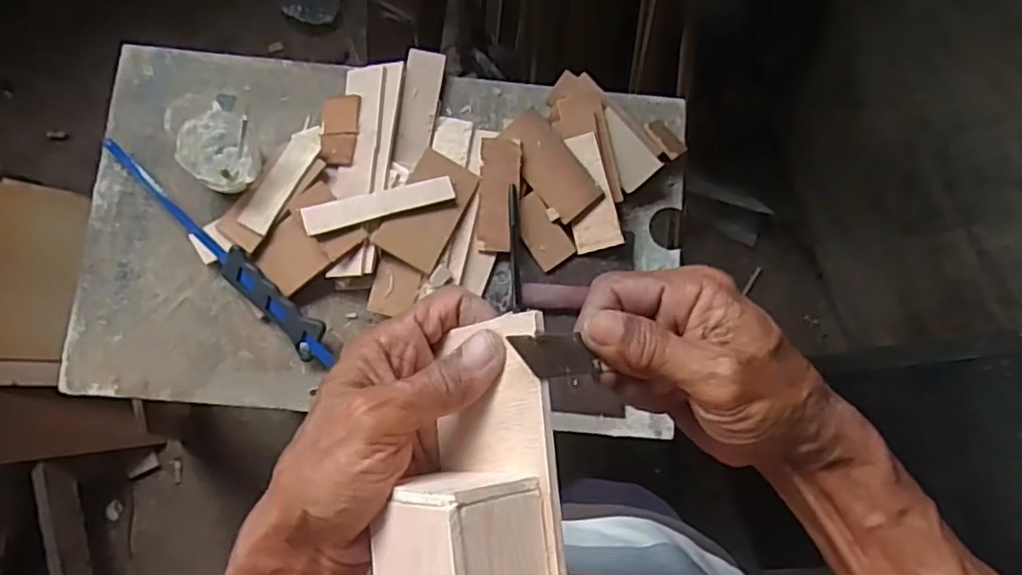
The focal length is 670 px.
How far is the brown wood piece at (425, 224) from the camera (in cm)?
64.6
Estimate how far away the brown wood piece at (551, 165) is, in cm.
66.3
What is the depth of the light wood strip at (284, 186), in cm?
64.8
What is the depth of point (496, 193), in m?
0.657
